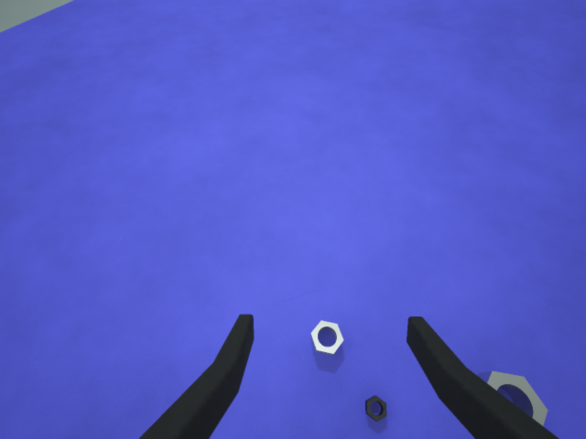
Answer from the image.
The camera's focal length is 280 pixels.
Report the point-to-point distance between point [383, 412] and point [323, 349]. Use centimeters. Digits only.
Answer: 4.0
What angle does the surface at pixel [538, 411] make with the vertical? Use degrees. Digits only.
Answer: 90
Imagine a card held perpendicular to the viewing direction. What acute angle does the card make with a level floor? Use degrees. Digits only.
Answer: 33
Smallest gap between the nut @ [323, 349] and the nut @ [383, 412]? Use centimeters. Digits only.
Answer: 2.7
